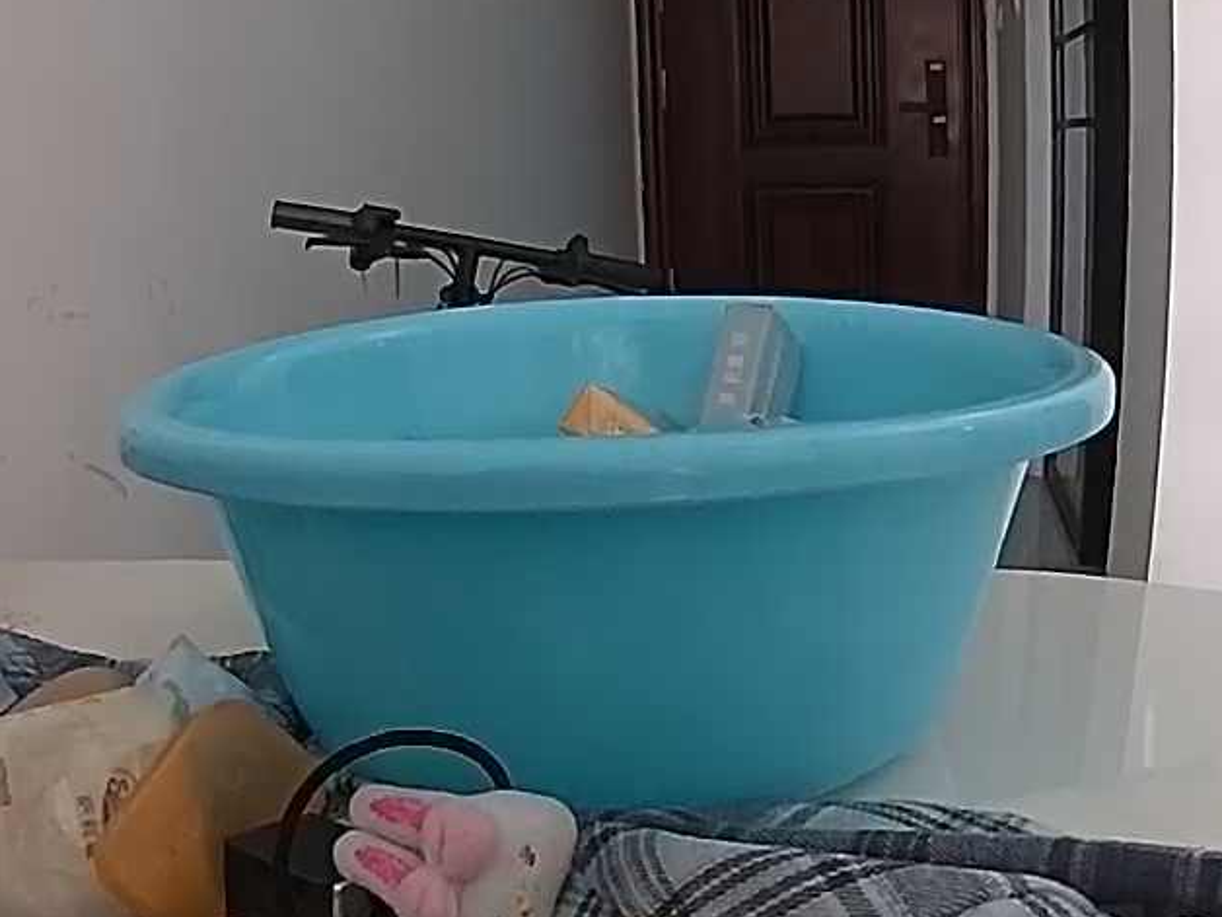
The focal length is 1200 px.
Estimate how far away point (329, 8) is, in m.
1.71
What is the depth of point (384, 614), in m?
0.28
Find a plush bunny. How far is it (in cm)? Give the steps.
Position in the image: (469, 867)
Edge pixels: (347, 833), (552, 913)
Size in the image = sqrt((552 - 347)**2 + (913 - 833)**2) = 220 px
Physical size ~ 4.9 cm
Depth = focal length * physical size / size in the image = 1200 * 4.9 / 220 = 26.7 cm
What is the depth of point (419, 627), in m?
0.28
